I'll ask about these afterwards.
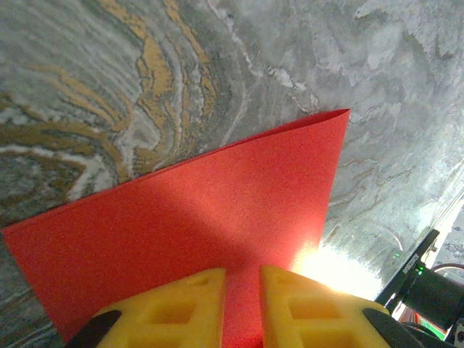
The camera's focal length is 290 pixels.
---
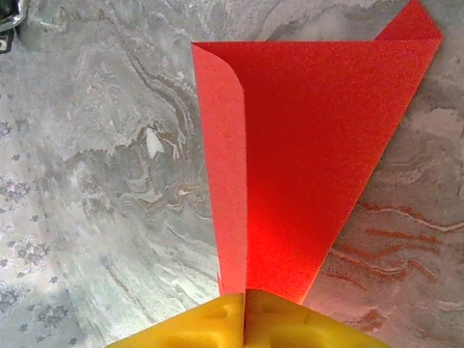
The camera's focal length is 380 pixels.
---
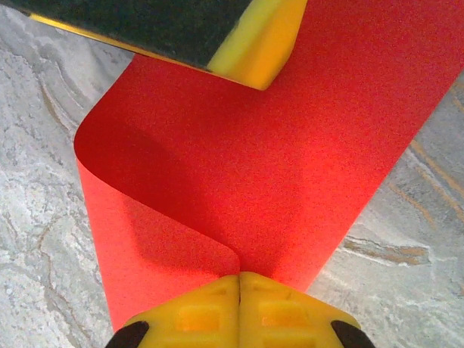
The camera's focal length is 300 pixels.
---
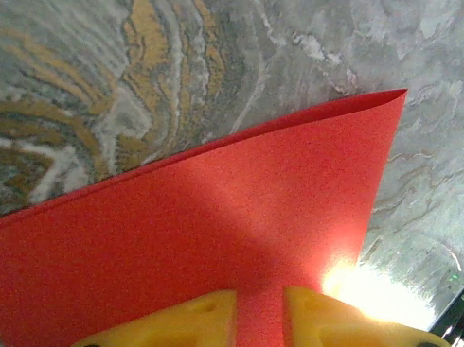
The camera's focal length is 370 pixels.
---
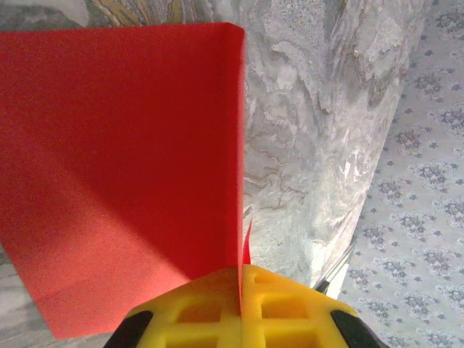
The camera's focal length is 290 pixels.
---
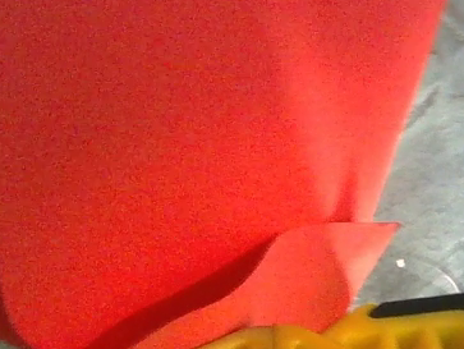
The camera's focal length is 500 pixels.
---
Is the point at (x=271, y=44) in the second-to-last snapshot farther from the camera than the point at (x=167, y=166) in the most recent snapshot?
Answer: Yes
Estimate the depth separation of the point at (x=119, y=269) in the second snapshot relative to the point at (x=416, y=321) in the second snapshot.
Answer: 24.7 centimeters
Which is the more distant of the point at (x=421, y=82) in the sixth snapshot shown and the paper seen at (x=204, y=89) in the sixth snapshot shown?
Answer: The point at (x=421, y=82) in the sixth snapshot shown
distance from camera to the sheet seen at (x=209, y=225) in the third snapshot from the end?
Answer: 7.3 centimeters
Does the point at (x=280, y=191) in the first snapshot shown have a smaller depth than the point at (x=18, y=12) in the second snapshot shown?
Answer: Yes
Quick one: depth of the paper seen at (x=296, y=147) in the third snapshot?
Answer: 9.4 centimeters
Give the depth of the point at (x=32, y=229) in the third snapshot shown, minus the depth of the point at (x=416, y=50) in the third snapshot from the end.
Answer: 2.2 centimeters
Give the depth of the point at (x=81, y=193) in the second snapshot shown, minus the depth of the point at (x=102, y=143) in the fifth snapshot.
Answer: 31.1 centimeters
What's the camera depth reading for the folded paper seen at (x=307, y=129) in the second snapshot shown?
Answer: 9.0 centimeters
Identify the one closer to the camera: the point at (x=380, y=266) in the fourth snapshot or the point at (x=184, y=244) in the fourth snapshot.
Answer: The point at (x=184, y=244) in the fourth snapshot
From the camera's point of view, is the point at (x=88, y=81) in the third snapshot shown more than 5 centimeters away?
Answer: Yes
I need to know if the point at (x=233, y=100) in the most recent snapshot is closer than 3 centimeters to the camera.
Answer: No
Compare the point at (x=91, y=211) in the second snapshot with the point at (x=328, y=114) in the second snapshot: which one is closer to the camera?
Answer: The point at (x=328, y=114) in the second snapshot
